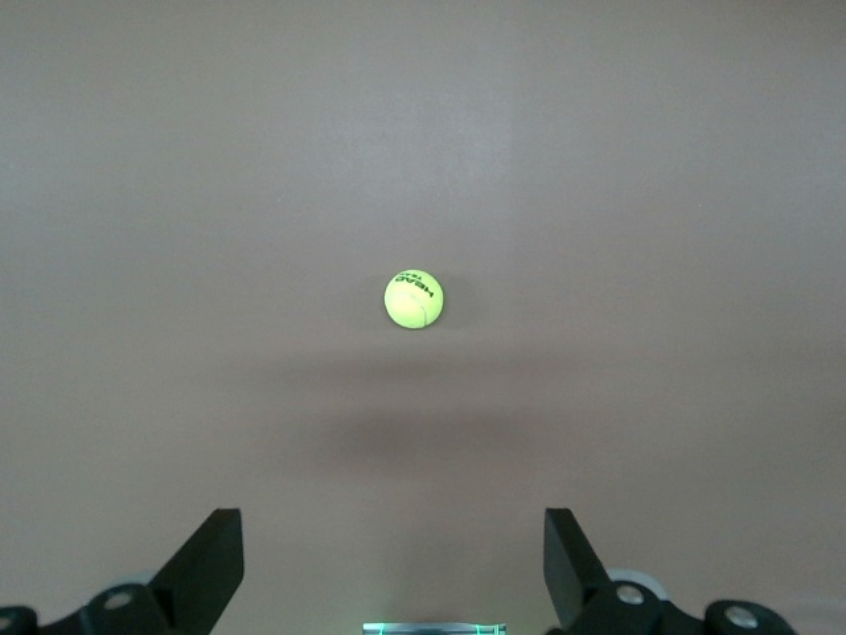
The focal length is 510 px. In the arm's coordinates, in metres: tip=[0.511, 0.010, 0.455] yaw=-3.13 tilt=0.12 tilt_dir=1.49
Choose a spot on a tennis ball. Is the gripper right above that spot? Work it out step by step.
Tennis ball: pixel (413, 294)
Where the gripper would land: (421, 305)
Gap right in the image ≈ -0.009 m
Gap up in the image ≈ 0.012 m
Image right, in the arm's axes = (cos(yaw), sin(yaw)) = (cos(-3.13), sin(-3.13)) = (-1.000, -0.012)
Image up, in the arm's axes = (-sin(yaw), cos(yaw)) = (0.012, -1.000)
Move = gap right · image right + gap up · image up = -0.009 · (-1.000, -0.012) + 0.012 · (0.012, -1.000) = (0.009, -0.012) m
New position = tip + move = (0.511, 0.010) + (0.009, -0.012) = (0.520, -0.002) m
Distance to move = √(0.009² + (-0.012)²) = 0.015 m
Lined up (within 0.02 m)? 0.015 < 0.02, so yes
